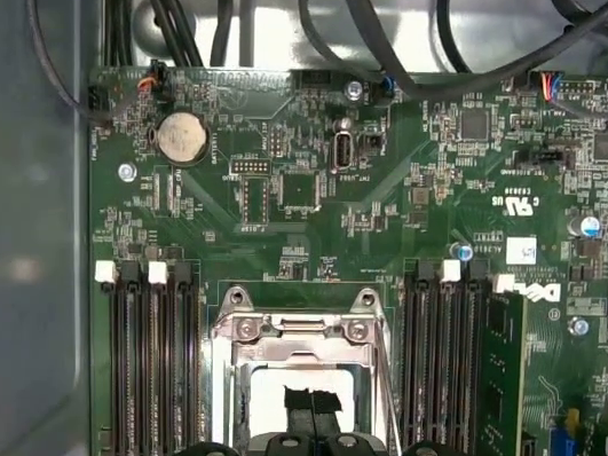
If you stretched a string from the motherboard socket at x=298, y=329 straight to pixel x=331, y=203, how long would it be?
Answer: approximately 2in
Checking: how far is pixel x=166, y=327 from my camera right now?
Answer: approximately 7in
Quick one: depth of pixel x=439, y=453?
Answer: approximately 4in
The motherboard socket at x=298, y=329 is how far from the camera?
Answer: approximately 8in
